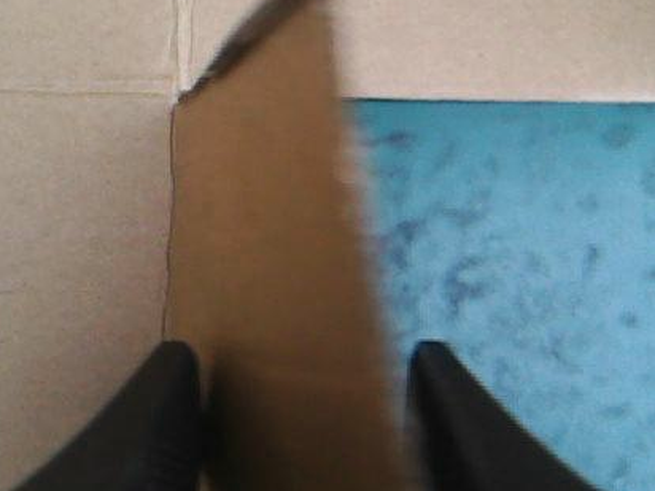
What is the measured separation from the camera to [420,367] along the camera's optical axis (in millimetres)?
110

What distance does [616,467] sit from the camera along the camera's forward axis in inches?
6.27

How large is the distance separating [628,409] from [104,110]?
11.9cm

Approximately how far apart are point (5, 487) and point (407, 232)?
0.090m

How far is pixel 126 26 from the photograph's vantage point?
0.157m

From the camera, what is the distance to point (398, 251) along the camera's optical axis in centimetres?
15.9

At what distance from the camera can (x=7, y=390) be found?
14.9 cm

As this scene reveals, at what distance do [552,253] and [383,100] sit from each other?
0.046 metres

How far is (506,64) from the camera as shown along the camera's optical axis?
16.4 centimetres

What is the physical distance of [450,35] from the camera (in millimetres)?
164

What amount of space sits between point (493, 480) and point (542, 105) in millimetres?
100

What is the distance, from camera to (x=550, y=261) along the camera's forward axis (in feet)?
0.530

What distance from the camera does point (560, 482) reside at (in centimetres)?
8.4

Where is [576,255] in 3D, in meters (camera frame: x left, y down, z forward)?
(-0.050, 0.002, 0.162)

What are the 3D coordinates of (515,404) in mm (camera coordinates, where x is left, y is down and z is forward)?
(-37, 31, 158)

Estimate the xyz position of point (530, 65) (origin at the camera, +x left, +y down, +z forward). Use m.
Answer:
(-0.042, -0.038, 0.165)
